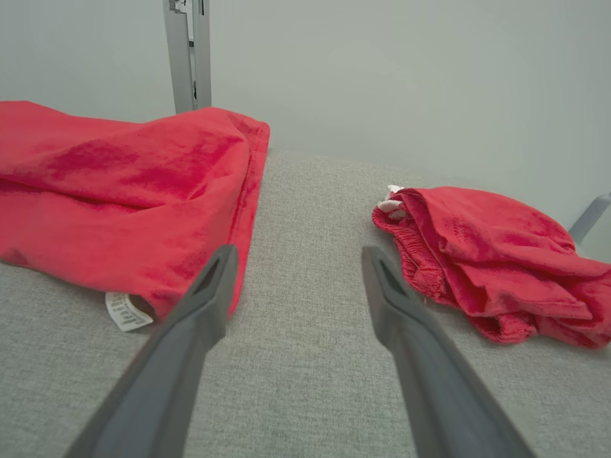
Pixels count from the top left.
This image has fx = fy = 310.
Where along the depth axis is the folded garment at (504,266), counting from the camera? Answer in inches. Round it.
8 inches.

